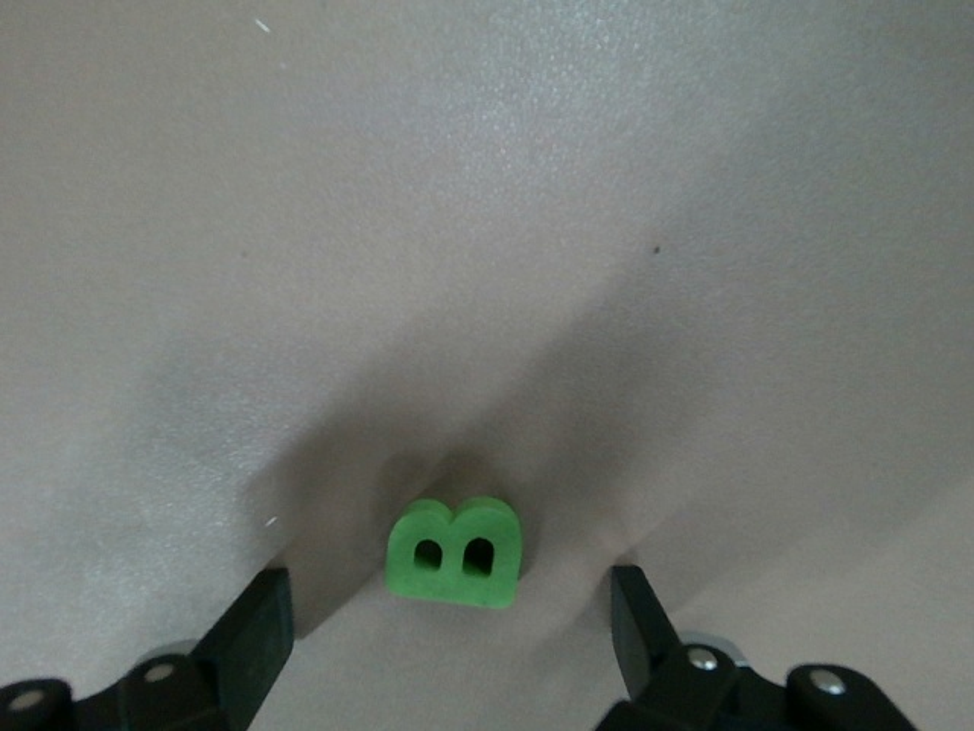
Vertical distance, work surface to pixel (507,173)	0.0 centimeters.
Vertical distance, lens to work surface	13.4 centimeters.
